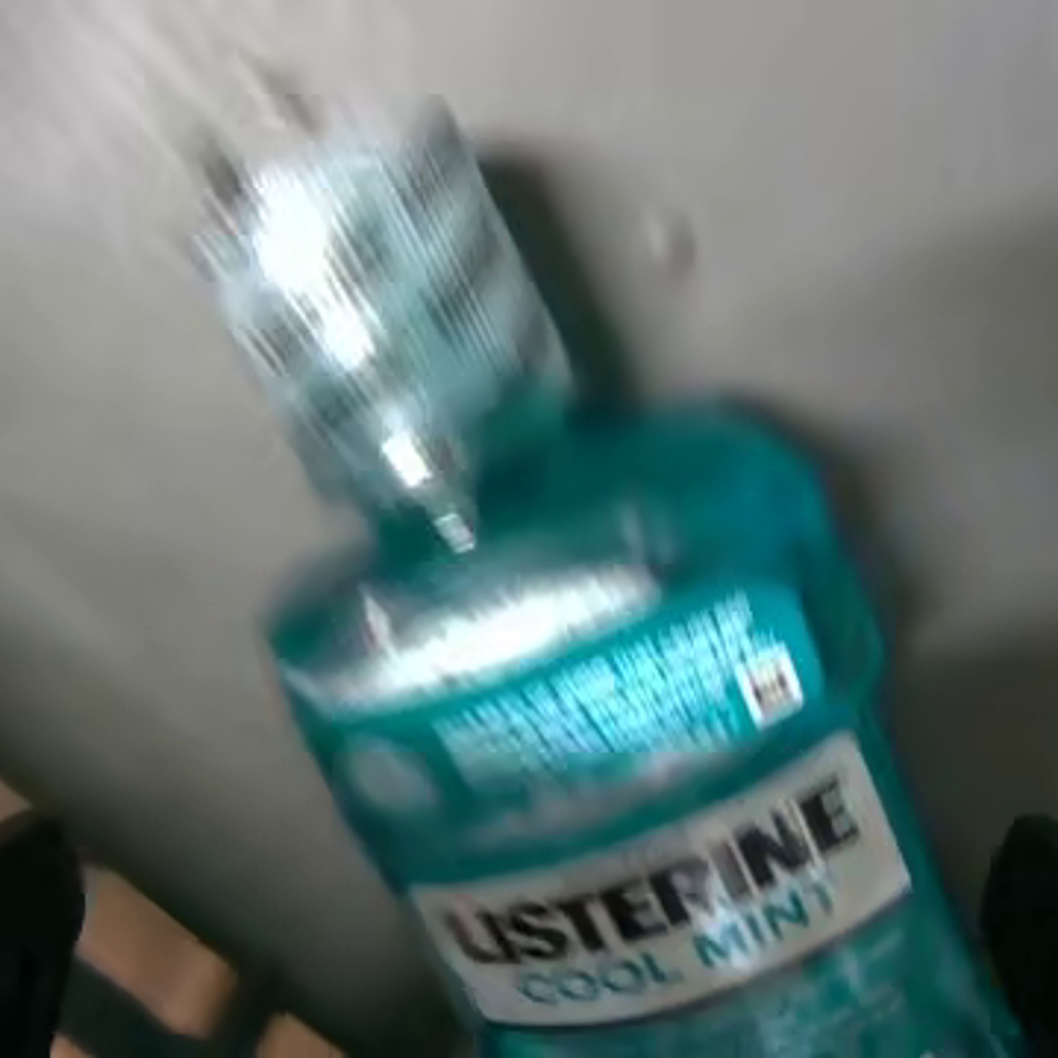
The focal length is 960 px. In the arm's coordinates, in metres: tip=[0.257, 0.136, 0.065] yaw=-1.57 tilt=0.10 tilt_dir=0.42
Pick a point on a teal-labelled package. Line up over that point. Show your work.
Teal-labelled package: pixel (583, 659)
Spot straight below the gripper: (525, 768)
Offset right in the image ≈ 0.006 m
Offset up in the image ≈ 0.012 m
Image right, in the arm's axes = (cos(yaw), sin(yaw)) = (cos(-1.57), sin(-1.57)) = (0.001, -1.000)
Image up, in the arm's axes = (-sin(yaw), cos(yaw)) = (1.000, 0.001)
Move = offset right · image right + offset up · image up = 0.006 · (0.001, -1.000) + 0.012 · (1.000, 0.001) = (0.012, -0.006) m
Goal = tip + move = (0.257, 0.136) + (0.012, -0.006) = (0.269, 0.130) m
Length of the move = √(0.012² + (-0.006)²) = 0.013 m
Lined up to begin with (within 0.02 m)? 0.013 < 0.02, so yes
